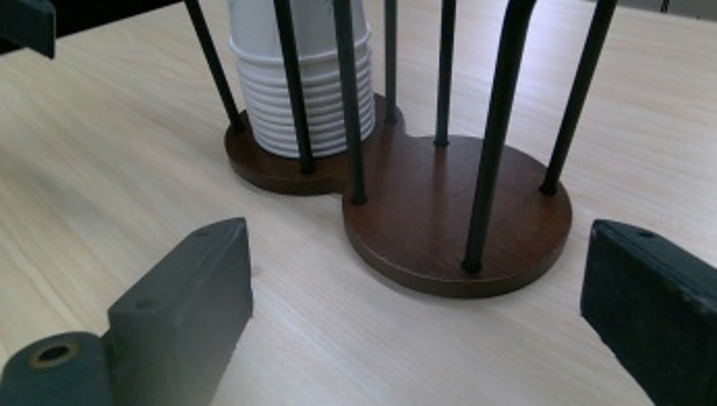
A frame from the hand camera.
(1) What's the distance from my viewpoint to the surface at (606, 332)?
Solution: 8.9 cm
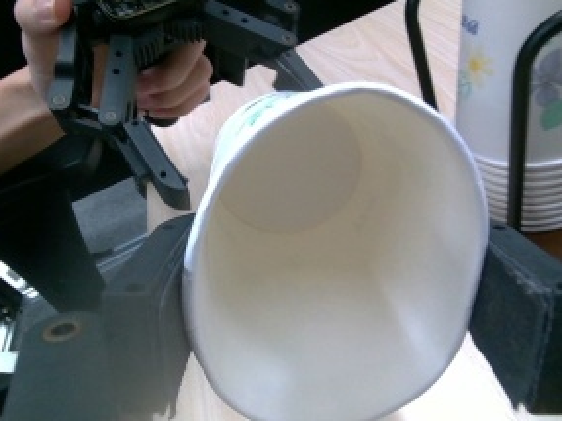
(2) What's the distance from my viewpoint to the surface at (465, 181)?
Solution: 8.3 cm
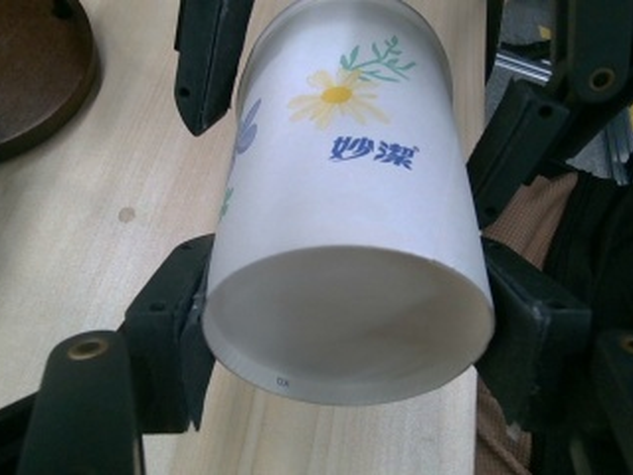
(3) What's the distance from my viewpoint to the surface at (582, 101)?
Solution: 9.8 cm
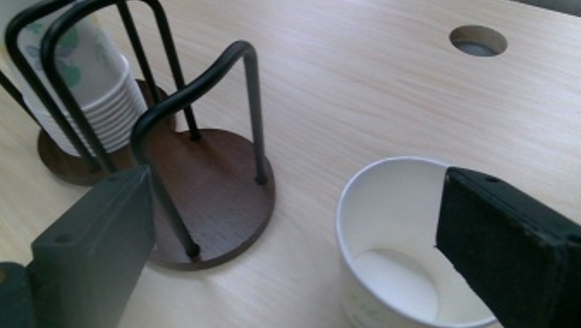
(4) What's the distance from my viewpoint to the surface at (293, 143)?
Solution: 28.0 cm
